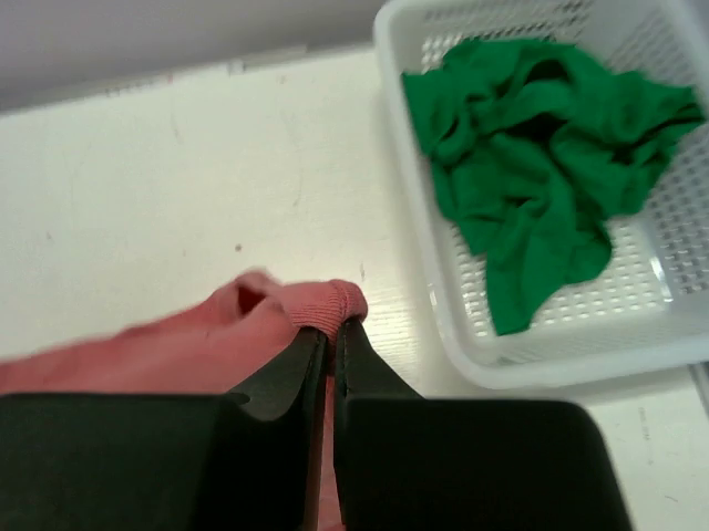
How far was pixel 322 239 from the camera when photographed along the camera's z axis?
17.37 inches

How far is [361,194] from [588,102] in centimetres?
22.0

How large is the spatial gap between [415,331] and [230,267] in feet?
0.639

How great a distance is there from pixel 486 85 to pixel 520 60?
67 mm

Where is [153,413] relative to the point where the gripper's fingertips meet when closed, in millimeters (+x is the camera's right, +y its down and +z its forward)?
(-9, -6, -117)

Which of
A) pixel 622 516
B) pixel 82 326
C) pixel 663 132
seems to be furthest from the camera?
pixel 82 326

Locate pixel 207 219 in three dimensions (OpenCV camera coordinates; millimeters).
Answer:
(-155, -56, 457)

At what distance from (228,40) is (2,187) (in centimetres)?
30.6

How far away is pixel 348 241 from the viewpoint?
1.439ft

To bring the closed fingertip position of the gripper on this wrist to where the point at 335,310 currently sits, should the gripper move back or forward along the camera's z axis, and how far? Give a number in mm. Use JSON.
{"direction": "back", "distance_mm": 20}

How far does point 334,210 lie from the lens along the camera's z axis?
1.475 ft

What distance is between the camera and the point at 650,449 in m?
0.362

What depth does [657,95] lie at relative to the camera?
0.351 meters

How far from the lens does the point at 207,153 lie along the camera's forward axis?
1.577 ft

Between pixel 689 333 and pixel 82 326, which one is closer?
pixel 689 333

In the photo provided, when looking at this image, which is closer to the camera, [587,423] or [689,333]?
[587,423]

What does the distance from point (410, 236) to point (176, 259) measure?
240 mm

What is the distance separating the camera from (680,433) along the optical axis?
0.364 metres

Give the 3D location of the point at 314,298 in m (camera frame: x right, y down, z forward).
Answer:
(-0.012, 0.008, 0.131)

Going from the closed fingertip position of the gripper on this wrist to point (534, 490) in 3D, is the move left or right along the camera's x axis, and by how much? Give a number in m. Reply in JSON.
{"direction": "right", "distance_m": 0.019}

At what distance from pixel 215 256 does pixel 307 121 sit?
0.596 ft

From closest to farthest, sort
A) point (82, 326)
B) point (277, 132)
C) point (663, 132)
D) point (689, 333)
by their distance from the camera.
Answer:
point (689, 333) → point (663, 132) → point (82, 326) → point (277, 132)

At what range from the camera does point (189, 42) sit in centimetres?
48.8

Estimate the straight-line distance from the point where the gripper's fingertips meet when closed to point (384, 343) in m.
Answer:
0.264

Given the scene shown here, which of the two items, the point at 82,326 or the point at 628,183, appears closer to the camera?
the point at 628,183

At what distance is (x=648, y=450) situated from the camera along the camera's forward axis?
0.361 m

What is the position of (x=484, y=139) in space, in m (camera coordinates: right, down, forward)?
(0.119, -0.122, 0.397)
